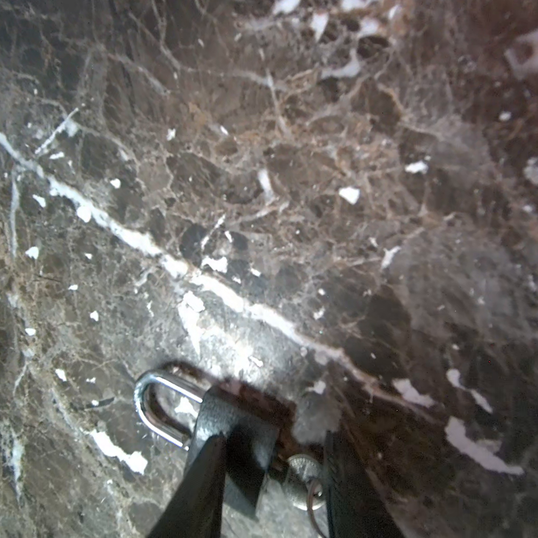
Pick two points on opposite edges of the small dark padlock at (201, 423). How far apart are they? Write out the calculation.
Physical span: about 6.0 cm
Edge pixels: (142, 376), (266, 476)
Apparent span = sqrt((266 - 142)^2 + (476 - 376)^2) = 159 px
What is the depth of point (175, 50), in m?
0.114
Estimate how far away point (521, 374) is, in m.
0.083
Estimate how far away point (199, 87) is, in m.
0.111
